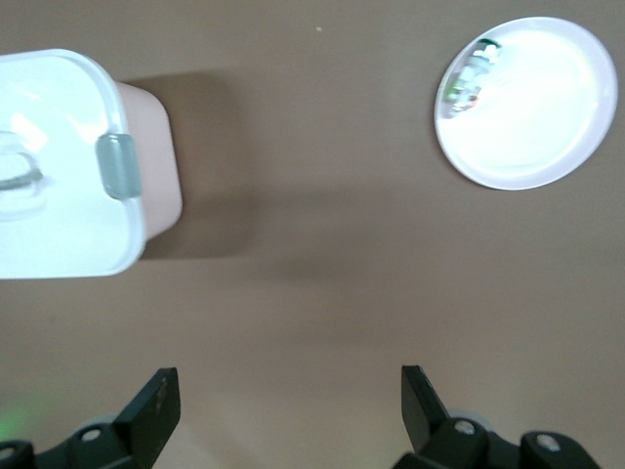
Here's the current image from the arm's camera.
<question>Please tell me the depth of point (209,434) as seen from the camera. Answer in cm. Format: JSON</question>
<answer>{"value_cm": 64.6}</answer>
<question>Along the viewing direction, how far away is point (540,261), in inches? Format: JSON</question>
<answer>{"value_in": 18.6}</answer>
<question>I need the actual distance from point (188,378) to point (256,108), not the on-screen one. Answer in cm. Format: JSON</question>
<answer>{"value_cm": 44.4}</answer>
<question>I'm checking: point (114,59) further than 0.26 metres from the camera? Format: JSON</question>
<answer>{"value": true}</answer>
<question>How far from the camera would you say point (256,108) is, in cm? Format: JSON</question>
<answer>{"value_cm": 49.4}</answer>
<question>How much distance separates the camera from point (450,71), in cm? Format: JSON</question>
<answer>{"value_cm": 42.3}</answer>
